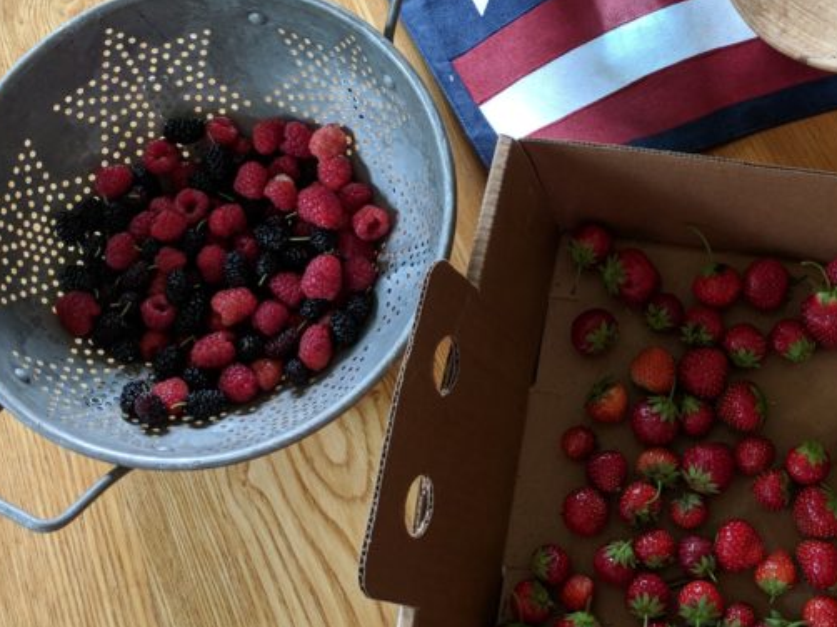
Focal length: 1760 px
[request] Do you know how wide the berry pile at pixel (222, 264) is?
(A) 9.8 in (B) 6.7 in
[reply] (B) 6.7 in
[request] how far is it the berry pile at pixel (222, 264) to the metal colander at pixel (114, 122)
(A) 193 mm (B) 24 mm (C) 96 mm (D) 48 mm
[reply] (C) 96 mm
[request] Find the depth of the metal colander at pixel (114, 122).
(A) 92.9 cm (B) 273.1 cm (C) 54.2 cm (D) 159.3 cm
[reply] (A) 92.9 cm
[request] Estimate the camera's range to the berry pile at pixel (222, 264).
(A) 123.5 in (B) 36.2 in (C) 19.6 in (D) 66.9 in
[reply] (B) 36.2 in
